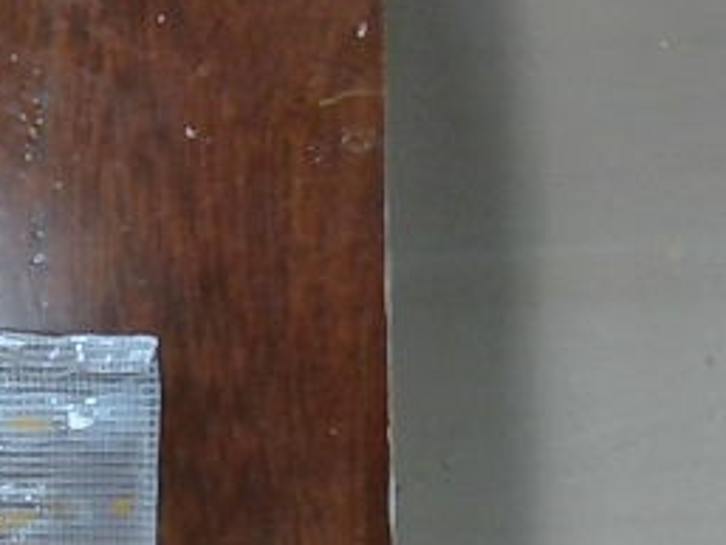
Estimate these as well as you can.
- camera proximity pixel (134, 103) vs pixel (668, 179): Pixel (134, 103)
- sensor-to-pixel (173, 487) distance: 228 millimetres
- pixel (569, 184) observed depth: 430 millimetres
